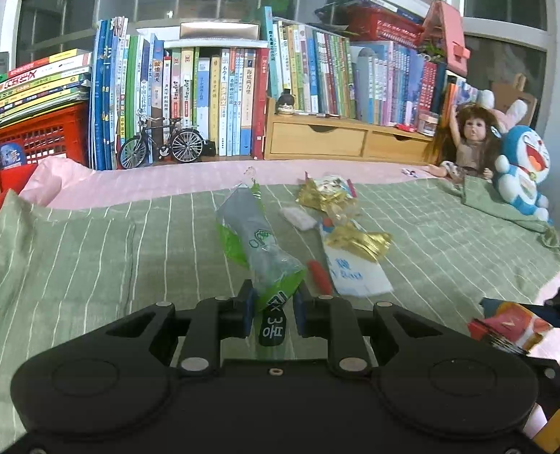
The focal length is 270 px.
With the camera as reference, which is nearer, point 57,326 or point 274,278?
point 274,278

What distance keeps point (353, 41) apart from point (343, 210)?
502 millimetres

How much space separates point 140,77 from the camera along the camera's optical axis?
393 millimetres

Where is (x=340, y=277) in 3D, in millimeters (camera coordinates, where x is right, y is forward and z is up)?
(58, 251, -49)

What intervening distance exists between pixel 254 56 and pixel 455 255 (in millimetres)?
498

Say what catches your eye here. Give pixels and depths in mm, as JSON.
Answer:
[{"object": "green striped bedcover", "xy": [97, 246], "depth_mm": 244}, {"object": "white paper bag", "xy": [353, 271], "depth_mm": 260}]

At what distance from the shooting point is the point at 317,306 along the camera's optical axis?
0.325 feet

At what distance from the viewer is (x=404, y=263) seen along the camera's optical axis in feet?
0.942

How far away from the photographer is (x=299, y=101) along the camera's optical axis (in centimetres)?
56.9

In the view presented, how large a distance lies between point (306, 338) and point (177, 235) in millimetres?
178

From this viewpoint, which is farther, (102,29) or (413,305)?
(102,29)

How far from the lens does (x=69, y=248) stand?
9.04 inches

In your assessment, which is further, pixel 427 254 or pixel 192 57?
pixel 192 57

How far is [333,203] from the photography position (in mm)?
336

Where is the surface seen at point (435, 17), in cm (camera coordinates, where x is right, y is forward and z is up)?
(48.5, 53.5, 64.1)

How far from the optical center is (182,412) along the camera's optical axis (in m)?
0.044

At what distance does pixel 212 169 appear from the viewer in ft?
1.532

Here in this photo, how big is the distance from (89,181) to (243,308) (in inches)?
17.15
